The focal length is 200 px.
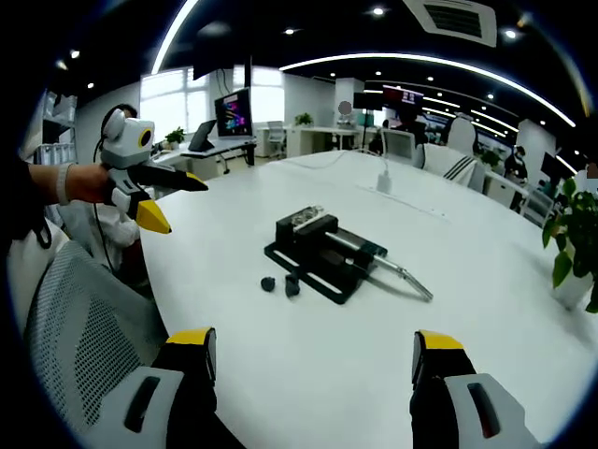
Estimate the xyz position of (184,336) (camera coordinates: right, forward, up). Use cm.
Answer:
(-6.7, 8.1, -5.3)

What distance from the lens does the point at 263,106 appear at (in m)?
3.960

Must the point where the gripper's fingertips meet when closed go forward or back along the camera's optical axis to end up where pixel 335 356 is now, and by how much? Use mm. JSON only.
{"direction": "forward", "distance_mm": 47}

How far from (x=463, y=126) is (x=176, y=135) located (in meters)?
3.829

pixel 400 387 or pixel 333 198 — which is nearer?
pixel 400 387

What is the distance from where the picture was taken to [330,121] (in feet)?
18.011

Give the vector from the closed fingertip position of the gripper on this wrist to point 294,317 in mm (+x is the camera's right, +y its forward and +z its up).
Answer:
(-21, 87, -30)

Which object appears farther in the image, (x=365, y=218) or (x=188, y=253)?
(x=365, y=218)

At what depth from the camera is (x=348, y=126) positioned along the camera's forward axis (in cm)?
363.9

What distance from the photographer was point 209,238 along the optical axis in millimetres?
338

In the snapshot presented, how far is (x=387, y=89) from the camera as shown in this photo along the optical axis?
2076mm

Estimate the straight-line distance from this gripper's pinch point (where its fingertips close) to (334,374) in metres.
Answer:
0.078

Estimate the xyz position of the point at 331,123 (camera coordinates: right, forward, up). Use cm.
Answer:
(68.4, 551.5, 360.9)

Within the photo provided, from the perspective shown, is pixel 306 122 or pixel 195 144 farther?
pixel 306 122

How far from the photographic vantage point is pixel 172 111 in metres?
2.750

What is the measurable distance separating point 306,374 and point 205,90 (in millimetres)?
5020

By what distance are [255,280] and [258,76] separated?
5.158 meters

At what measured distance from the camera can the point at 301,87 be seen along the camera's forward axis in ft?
14.190

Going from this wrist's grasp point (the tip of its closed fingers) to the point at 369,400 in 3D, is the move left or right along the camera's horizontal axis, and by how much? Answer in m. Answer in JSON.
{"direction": "right", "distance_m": 0.051}

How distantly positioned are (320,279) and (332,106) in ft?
21.777

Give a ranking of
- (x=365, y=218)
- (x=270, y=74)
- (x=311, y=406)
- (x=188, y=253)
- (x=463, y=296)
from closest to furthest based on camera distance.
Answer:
1. (x=311, y=406)
2. (x=463, y=296)
3. (x=188, y=253)
4. (x=365, y=218)
5. (x=270, y=74)

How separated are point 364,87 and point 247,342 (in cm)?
615.7

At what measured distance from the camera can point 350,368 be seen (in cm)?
16.1

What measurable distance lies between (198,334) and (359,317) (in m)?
0.178

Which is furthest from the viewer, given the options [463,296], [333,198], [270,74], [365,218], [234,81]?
[270,74]

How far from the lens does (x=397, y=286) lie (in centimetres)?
25.2

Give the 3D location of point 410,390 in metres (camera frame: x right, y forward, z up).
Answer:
(0.098, 0.131, -0.149)
